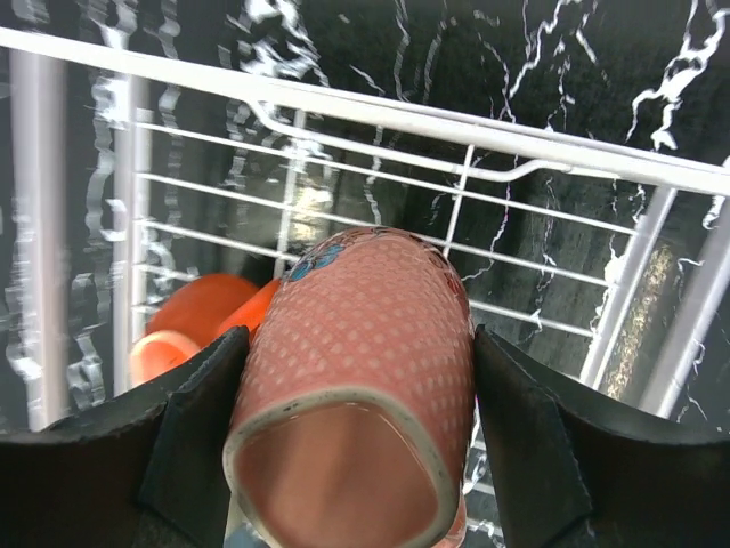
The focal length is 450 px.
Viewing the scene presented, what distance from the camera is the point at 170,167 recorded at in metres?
0.28

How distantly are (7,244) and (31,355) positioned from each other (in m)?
0.09

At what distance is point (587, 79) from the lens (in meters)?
0.23

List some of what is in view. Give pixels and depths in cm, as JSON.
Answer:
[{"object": "salmon mug", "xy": [367, 344], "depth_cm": 10.4}]

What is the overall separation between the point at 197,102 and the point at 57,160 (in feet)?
0.37

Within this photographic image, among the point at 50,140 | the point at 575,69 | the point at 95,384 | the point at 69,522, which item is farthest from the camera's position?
the point at 95,384

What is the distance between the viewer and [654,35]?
0.22 meters

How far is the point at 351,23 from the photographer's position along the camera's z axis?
0.24 meters

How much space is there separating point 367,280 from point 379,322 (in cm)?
1.8

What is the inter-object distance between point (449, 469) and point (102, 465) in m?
0.07

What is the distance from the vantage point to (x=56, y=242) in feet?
1.04

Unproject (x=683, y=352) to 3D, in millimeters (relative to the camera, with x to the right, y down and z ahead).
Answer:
(180, 42, 253)

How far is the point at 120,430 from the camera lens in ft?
0.22

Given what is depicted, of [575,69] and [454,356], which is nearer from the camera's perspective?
[454,356]

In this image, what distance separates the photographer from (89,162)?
0.967 ft

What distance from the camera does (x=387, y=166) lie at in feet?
0.85

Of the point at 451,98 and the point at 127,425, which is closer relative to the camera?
the point at 127,425

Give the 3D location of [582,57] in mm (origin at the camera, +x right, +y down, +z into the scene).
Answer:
(108, -112, 225)
